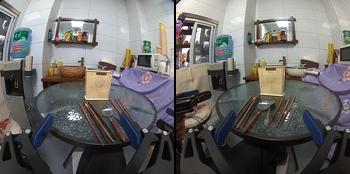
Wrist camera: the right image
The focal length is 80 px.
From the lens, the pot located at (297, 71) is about 0.915 meters away.
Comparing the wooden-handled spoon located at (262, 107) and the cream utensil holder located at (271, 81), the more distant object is the cream utensil holder.
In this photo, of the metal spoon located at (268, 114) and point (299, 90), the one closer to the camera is the metal spoon located at (268, 114).
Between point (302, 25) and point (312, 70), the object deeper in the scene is point (302, 25).
